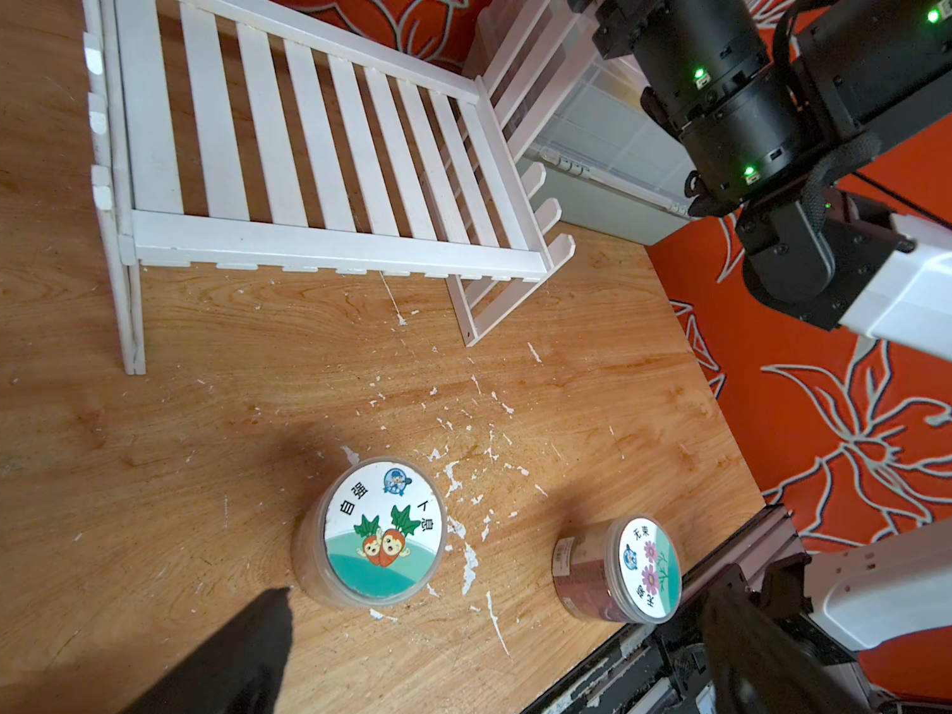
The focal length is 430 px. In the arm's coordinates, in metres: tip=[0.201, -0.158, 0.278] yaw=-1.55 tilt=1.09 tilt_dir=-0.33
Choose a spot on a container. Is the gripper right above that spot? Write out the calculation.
Container: pixel (370, 538)
Spot straight below the gripper: (278, 619)
Offset right in the picture: about 0.028 m
Offset up in the picture: about 0.039 m
Picture right, in the arm's axes = (cos(yaw), sin(yaw)) = (cos(-1.55), sin(-1.55)) = (0.021, -1.000)
Picture up, in the arm's axes = (-sin(yaw), cos(yaw)) = (1.000, 0.021)
Move = offset right * picture right + offset up * picture up = 0.028 * (0.021, -1.000) + 0.039 * (1.000, 0.021) = (0.040, -0.027) m
Goal = tip + move = (0.201, -0.158) + (0.040, -0.027) = (0.241, -0.185) m
Distance to move = sqrt(0.040^2 + (-0.027)^2) = 0.048 m
Lined up (within 0.02 m)? 0.048 >= 0.02, so no
